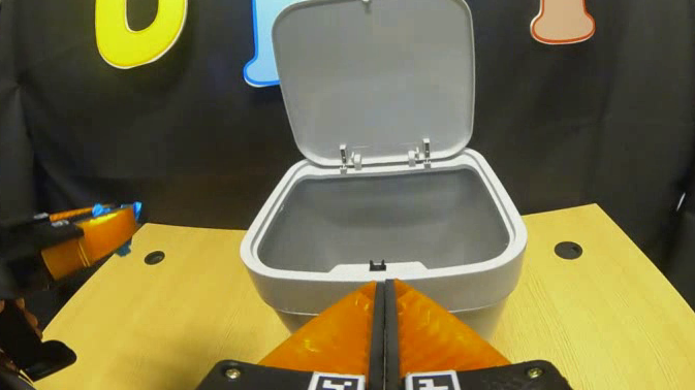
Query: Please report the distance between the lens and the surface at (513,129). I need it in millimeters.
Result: Approx. 551 mm
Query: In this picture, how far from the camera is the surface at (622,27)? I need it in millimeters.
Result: Approx. 400 mm
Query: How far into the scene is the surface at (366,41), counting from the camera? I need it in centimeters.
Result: Approx. 27.0 cm
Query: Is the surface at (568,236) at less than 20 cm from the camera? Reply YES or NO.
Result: NO
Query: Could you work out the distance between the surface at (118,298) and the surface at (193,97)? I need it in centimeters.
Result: Approx. 52.5 cm
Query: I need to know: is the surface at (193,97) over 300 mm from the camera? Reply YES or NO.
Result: YES
